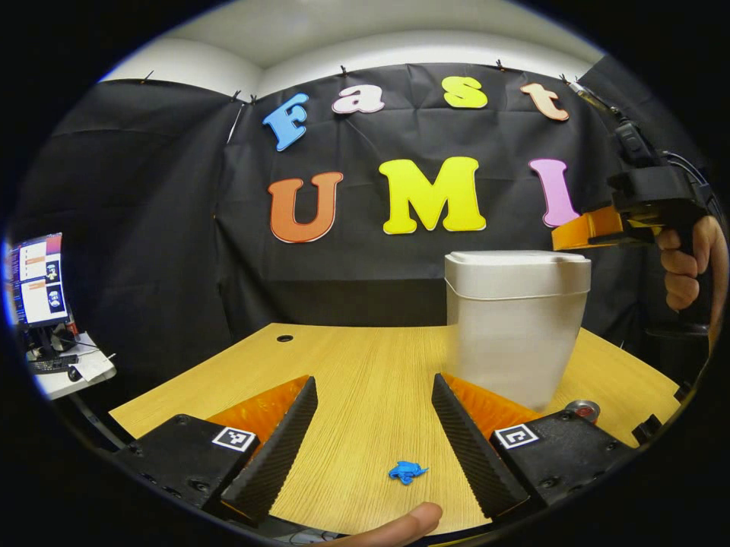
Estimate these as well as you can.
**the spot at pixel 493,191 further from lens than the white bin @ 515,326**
yes

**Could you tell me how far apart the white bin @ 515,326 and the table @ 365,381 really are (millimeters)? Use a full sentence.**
A straight line from the white bin @ 515,326 to the table @ 365,381 would be 307 millimeters long.

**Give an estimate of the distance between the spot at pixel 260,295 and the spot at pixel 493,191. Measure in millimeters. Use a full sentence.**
The vector from the spot at pixel 260,295 to the spot at pixel 493,191 has a length of 885 millimeters.

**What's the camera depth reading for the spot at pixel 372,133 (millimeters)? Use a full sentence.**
The camera's distance to the spot at pixel 372,133 comes out to 738 millimeters.

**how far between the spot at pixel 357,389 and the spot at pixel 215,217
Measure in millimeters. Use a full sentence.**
The spot at pixel 357,389 and the spot at pixel 215,217 are 865 millimeters apart.

